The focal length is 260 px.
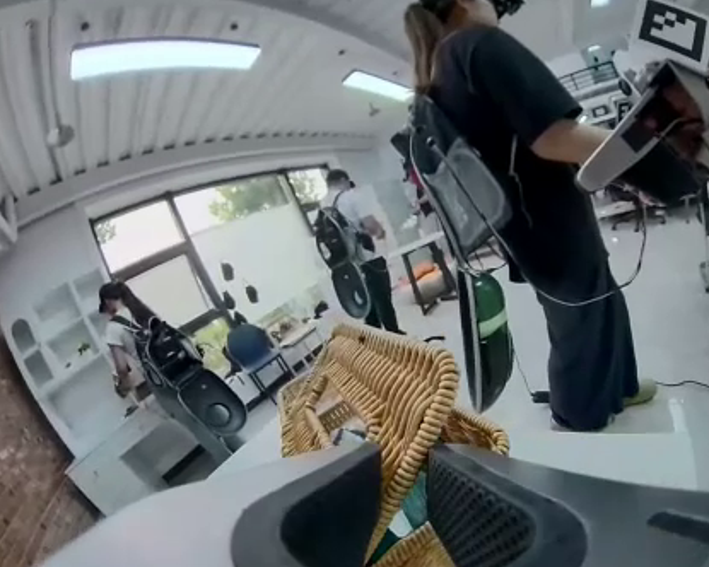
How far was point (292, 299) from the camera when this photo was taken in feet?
11.646

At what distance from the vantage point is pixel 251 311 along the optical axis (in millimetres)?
3152

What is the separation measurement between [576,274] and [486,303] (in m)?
0.243

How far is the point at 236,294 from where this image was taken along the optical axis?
3.081 m

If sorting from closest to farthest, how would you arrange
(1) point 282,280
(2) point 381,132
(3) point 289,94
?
1. (3) point 289,94
2. (1) point 282,280
3. (2) point 381,132

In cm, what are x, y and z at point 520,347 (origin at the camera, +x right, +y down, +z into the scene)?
(105.9, 39.8, 140.3)

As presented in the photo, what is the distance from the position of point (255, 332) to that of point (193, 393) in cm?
129.6

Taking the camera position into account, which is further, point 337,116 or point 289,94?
point 337,116

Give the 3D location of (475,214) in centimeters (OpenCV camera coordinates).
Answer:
(25.0, -15.3, 50.2)

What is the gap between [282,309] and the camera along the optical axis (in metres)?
3.419

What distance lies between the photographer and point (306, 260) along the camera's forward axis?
3853 mm

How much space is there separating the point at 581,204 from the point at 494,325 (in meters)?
0.347

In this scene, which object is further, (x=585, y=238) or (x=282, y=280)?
(x=282, y=280)

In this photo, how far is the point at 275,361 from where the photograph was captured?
276.8 centimetres

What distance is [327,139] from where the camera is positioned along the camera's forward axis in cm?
411.1

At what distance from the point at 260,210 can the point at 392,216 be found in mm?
2005

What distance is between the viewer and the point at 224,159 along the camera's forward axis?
302.2cm

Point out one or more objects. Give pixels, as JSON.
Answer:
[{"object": "lid", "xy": [397, 395]}]
